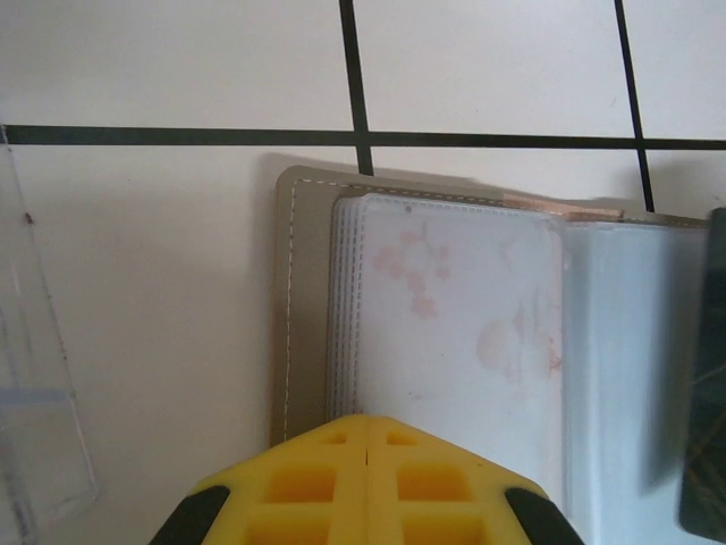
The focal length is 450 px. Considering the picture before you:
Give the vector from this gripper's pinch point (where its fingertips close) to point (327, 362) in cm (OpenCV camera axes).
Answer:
(-0.9, -1.5, 0.6)

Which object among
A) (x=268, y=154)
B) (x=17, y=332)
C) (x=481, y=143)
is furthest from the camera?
(x=481, y=143)

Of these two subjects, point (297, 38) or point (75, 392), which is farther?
point (297, 38)

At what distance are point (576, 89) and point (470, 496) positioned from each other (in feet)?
0.42

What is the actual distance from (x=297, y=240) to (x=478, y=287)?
4.3 centimetres

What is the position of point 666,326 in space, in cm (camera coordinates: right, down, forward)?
(8.8, 1.5, 12.7)

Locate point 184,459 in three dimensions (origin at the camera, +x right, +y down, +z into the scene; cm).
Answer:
(-3.7, 3.8, 9.3)

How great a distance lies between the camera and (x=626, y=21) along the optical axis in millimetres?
151

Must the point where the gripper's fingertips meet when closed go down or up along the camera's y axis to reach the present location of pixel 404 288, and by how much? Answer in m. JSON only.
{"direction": "up", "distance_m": 0.031}

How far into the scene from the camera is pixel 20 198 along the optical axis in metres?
0.09

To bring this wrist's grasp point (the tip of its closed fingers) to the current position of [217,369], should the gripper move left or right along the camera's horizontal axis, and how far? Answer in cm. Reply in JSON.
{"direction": "left", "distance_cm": 3.2}

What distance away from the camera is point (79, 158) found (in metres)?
0.09

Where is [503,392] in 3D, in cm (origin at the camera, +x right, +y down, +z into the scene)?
(3.4, 2.8, 10.6)

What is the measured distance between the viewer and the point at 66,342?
0.09m

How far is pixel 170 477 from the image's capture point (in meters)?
0.09

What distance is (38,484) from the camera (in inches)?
3.29

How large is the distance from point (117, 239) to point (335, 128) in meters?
0.06

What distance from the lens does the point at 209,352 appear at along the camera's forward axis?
0.10 meters

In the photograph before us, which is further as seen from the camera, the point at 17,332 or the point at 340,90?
the point at 340,90

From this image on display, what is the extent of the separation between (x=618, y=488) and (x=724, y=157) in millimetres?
127

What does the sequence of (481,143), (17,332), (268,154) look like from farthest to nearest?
(481,143)
(268,154)
(17,332)

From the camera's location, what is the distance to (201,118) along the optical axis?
10.0 cm

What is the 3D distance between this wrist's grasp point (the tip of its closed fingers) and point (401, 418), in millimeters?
9

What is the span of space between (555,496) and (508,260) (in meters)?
0.06

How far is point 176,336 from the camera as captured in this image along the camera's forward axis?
94 millimetres

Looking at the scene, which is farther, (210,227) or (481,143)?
(481,143)

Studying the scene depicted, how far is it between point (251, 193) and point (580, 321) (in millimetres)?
89
